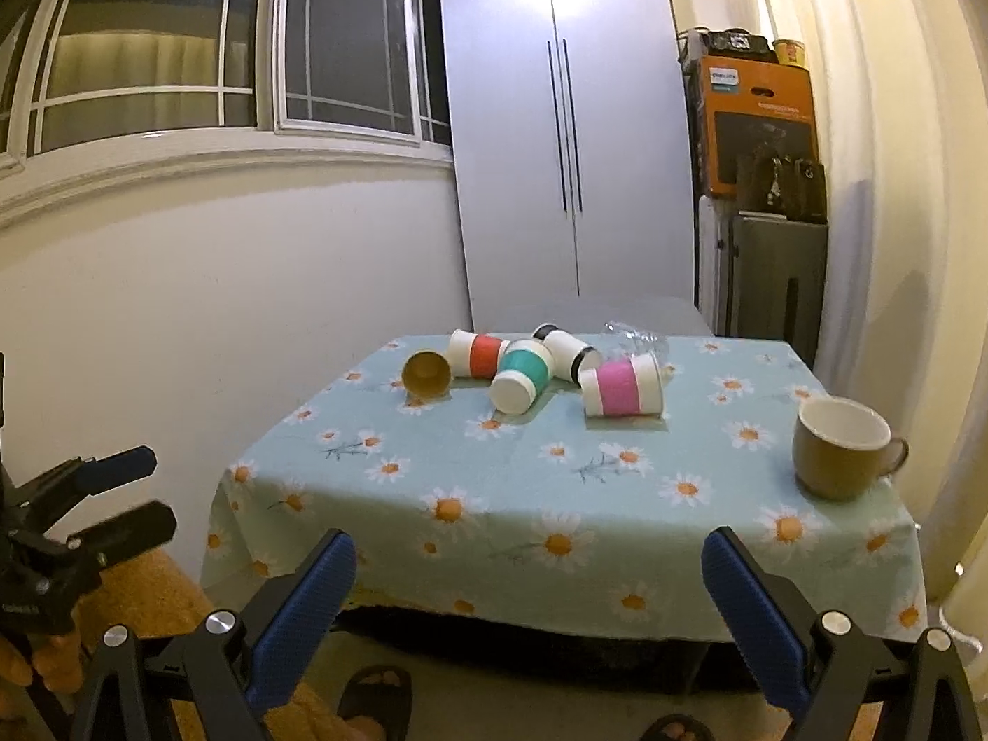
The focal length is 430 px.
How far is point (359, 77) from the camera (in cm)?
103.6
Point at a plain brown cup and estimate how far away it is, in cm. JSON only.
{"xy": [426, 372], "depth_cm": 59.5}
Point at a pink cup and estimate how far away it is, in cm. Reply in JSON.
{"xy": [622, 386], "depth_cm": 47.5}
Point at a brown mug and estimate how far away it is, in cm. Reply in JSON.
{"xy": [839, 452], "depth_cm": 29.4}
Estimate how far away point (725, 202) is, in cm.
126.5
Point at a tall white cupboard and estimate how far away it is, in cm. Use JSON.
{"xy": [552, 133], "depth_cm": 149.5}
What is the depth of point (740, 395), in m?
0.524
